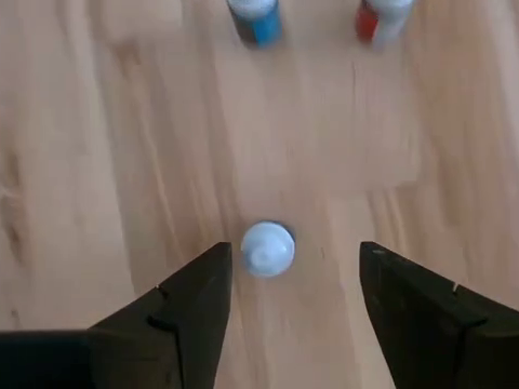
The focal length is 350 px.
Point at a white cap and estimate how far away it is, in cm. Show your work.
Location: (268, 241)
Endpoints: (268, 222), (268, 277)
Size in the image = 277 − 222 = 55 px
True size ≈ 2.0 cm
Depth = focal length × true size ÷ size in the image = 350 × 2.0 ÷ 55 = 12.7 cm
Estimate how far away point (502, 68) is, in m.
0.140
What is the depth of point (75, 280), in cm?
15.4
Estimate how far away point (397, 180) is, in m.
0.142
